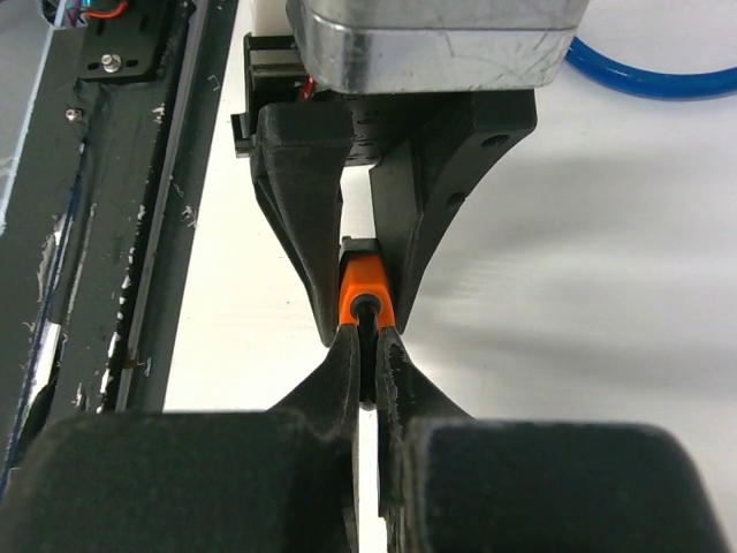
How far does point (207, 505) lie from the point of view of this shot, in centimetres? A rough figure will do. I'd say 3 centimetres.
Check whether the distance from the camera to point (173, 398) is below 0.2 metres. no
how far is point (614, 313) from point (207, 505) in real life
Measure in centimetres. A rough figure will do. Looks like 24 centimetres.
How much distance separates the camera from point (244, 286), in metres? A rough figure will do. Its depth is about 0.28 metres.
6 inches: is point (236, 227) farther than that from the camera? yes
